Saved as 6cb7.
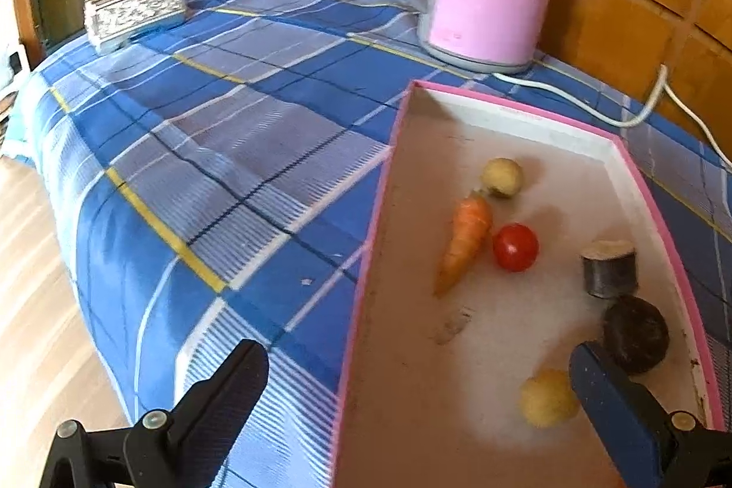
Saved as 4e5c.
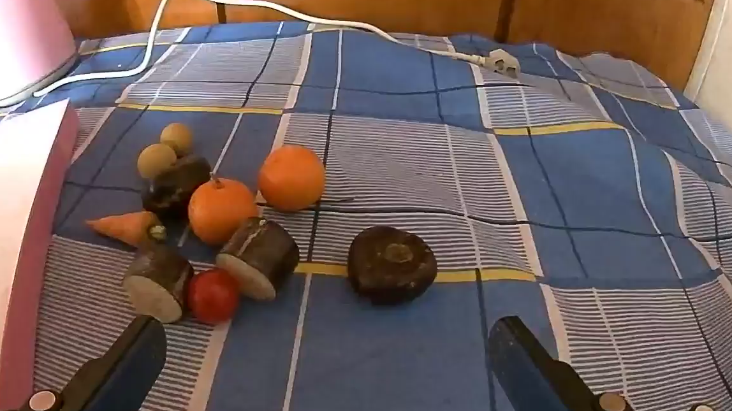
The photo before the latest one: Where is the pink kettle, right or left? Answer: right
